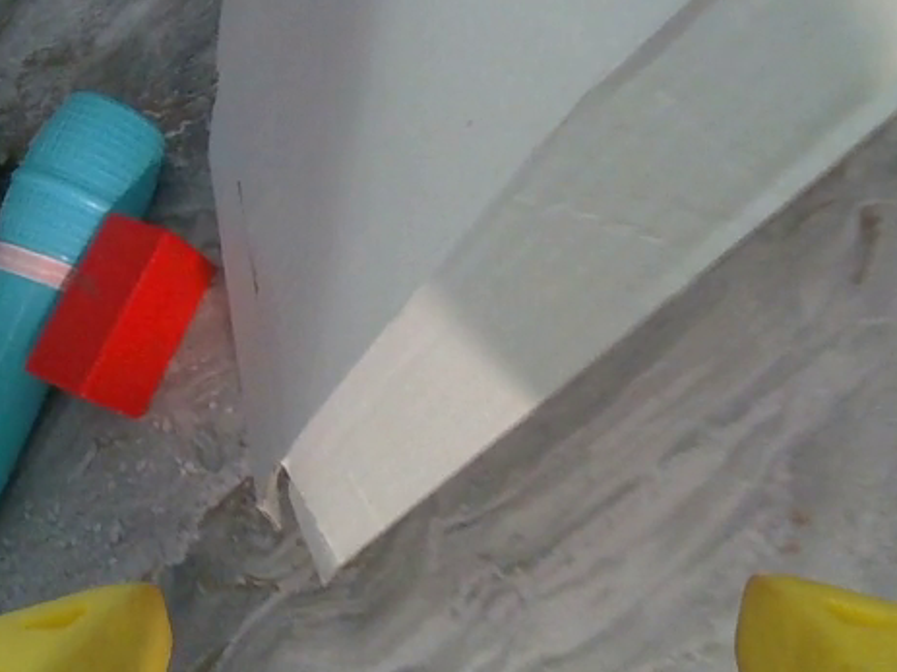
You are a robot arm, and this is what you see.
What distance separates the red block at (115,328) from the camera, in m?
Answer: 0.240
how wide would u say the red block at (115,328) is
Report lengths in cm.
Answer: 4.0
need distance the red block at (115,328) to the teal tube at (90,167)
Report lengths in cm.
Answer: 5.9
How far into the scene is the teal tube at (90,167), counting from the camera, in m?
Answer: 0.257
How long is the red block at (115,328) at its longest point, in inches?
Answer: 2.3
